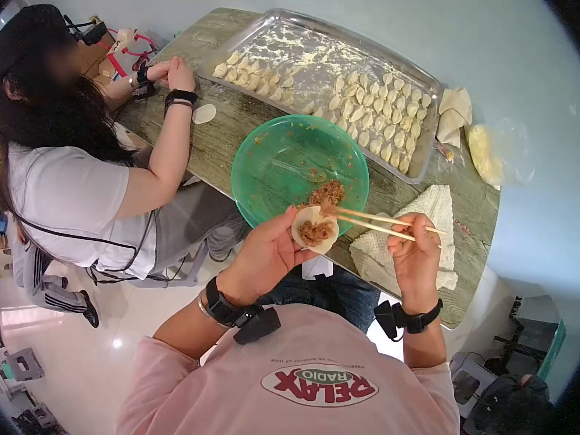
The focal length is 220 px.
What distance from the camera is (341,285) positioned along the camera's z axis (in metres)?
0.593

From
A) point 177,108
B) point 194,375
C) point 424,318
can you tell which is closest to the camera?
point 194,375

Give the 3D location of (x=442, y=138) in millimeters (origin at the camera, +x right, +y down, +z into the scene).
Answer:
(399, -197, 451)

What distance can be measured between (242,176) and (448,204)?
48.3 centimetres

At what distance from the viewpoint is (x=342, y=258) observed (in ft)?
1.386

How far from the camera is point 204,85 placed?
18.68 inches

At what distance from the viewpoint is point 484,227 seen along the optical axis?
451 mm

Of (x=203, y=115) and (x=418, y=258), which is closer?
(x=418, y=258)

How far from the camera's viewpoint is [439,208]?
441mm

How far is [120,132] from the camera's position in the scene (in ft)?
1.456

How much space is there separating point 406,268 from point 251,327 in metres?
0.230

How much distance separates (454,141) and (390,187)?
27.2 cm

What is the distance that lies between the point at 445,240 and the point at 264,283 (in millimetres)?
432

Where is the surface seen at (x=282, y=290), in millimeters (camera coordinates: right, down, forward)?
(-16, 166, 487)

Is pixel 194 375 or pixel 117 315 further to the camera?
pixel 117 315

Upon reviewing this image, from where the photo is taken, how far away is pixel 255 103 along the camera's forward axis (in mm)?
467

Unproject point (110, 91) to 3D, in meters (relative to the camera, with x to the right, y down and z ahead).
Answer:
(-0.531, -0.374, 0.422)

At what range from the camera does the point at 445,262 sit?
42.5 cm

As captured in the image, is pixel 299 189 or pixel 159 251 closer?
pixel 299 189

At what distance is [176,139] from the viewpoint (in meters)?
0.394

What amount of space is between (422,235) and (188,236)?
0.589 metres

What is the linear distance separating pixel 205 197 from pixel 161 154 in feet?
0.812

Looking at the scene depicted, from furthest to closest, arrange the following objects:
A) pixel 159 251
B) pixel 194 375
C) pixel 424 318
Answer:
pixel 159 251 > pixel 424 318 > pixel 194 375
